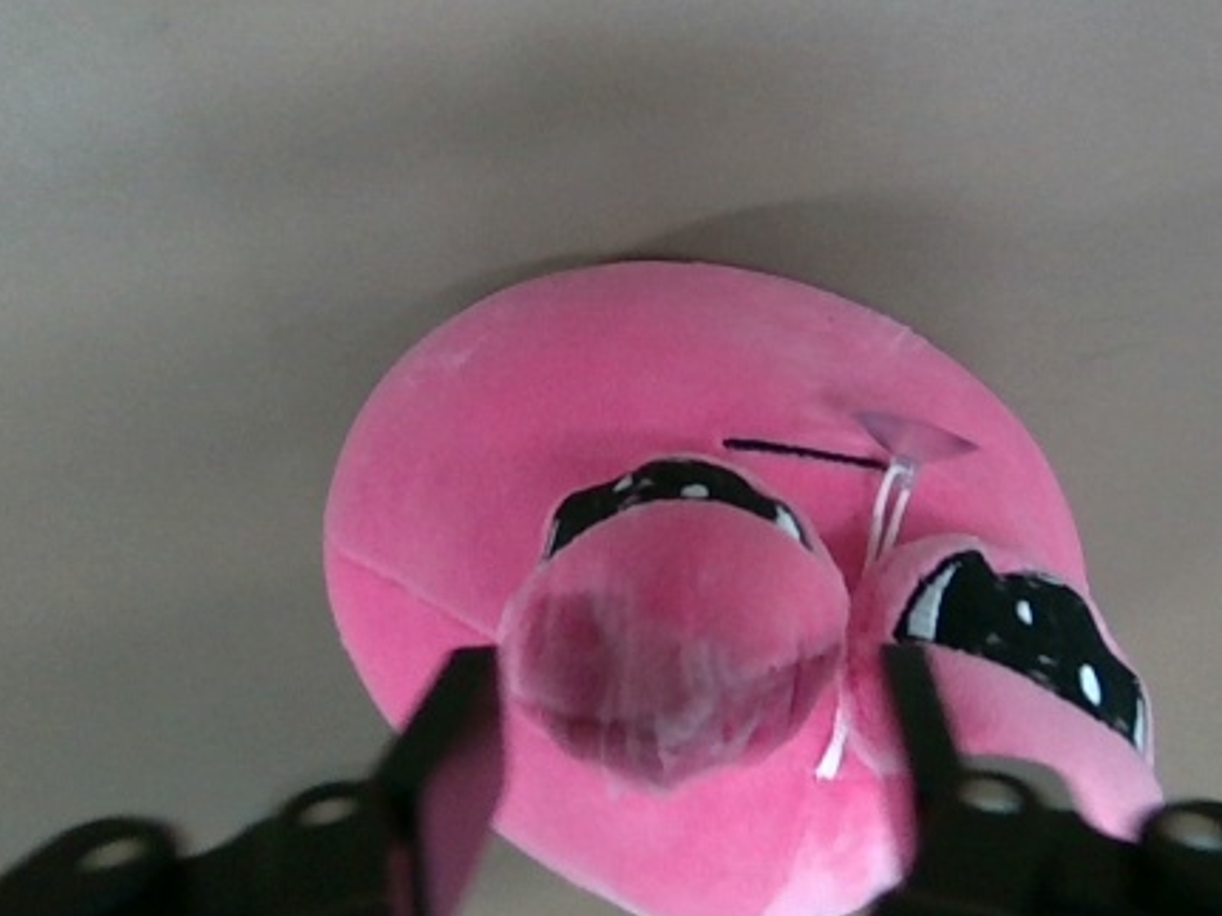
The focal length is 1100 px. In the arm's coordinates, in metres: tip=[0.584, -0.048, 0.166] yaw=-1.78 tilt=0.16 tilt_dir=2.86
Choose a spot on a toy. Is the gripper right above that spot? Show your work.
Toy: pixel (681, 483)
Spot straight below the gripper: (688, 696)
Offset right in the picture ≈ -0.002 m
Offset up in the picture ≈ 0.023 m
Picture right, in the arm's axes = (cos(yaw), sin(yaw)) = (cos(-1.78), sin(-1.78)) = (-0.208, -0.978)
Picture up, in the arm's axes = (-sin(yaw), cos(yaw)) = (0.978, -0.208)
Move = offset right * picture right + offset up * picture up = -0.002 * (-0.208, -0.978) + 0.023 * (0.978, -0.208) = (0.023, -0.003) m
Goal = tip + move = (0.584, -0.048) + (0.023, -0.003) = (0.607, -0.051) m
Length of the move = sqrt(0.023^2 + (-0.003)^2) = 0.023 m
Lined up (within 0.02 m)? 0.023 >= 0.02, so no
